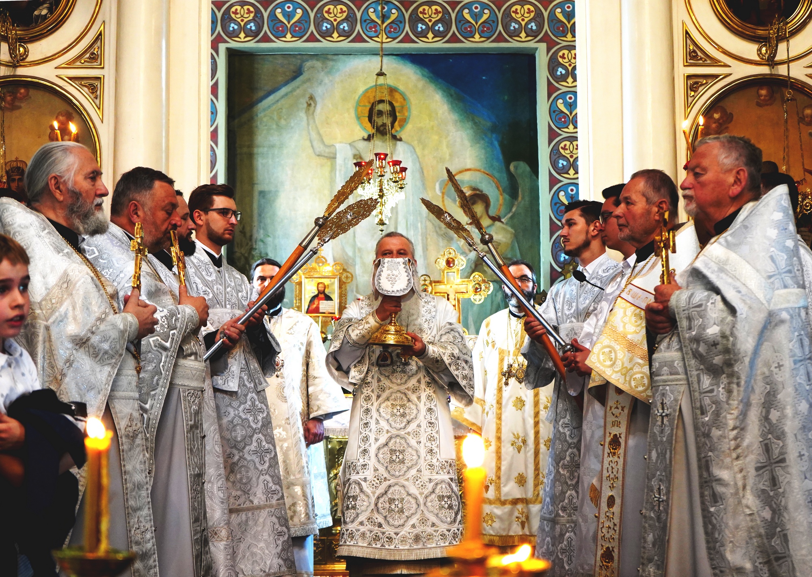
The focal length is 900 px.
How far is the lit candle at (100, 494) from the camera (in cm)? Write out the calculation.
Edge pixels: (99, 419), (94, 554)
True size across the view ≈ 22.5 cm
Apparent size = √((99 − 94)² + (554 − 419)²) = 135 px
Depth = focal length × true size / apparent size = 900 × 22.5 / 135 = 150.0 cm
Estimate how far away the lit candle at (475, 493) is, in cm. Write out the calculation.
Edge pixels: (473, 431), (475, 540)
True size across the view ≈ 18.8 cm
Apparent size = √((475 − 473)² + (540 − 431)²) = 109 px
Depth = focal length × true size / apparent size = 900 × 18.8 / 109 = 155.2 cm
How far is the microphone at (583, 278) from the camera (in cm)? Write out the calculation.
Edge pixels: (572, 271), (604, 289)
True size across the view ≈ 21.4 cm
Apparent size = √((604 − 572)² + (289 − 271)²) = 37 px
Depth = focal length × true size / apparent size = 900 × 21.4 / 37 = 520.5 cm
